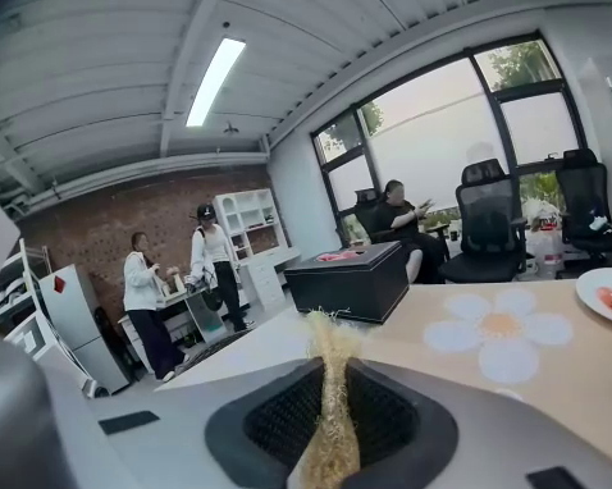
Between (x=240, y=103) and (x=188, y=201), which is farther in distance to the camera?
(x=188, y=201)

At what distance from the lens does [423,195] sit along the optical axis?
2.19m

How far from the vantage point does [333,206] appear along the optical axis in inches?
127.95

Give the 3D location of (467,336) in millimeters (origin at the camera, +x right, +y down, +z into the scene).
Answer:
(178, 100, 154)

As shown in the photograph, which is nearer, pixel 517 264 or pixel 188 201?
pixel 517 264

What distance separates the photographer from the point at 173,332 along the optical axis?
2311 mm

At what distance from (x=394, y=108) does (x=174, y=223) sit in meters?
3.52

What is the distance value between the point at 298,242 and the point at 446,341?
11.993 ft

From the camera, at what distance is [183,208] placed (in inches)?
113.18

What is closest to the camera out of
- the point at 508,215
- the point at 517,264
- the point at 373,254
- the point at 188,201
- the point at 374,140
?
the point at 373,254

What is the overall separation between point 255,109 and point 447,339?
11.113 ft

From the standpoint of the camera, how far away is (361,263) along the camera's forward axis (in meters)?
0.25

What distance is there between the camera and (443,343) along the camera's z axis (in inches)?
6.40

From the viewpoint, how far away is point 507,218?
0.93 metres

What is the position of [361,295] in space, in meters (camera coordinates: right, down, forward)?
(0.078, 0.072, 0.261)

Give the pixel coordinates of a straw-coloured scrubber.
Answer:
(325, 446)

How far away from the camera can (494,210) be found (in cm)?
101.1

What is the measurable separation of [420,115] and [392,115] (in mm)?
394
